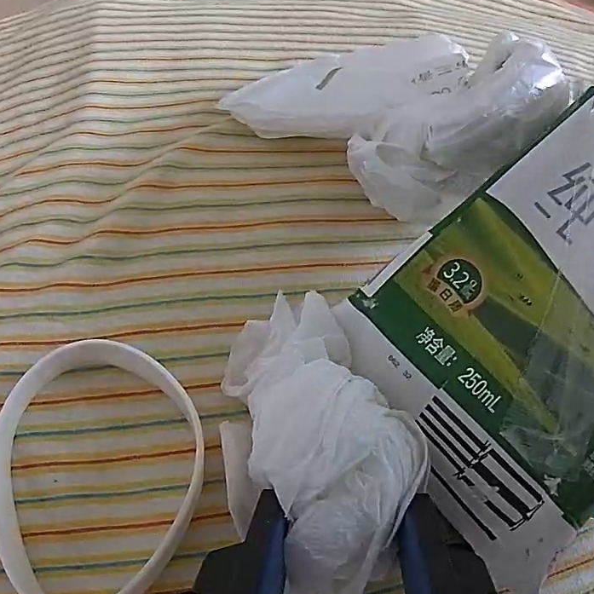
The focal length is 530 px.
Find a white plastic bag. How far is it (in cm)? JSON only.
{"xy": [345, 462], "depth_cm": 10.8}
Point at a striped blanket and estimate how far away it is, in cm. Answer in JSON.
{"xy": [51, 181], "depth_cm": 16.2}
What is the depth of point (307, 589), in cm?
10.9
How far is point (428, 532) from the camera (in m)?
0.098
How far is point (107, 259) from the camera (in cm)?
15.3
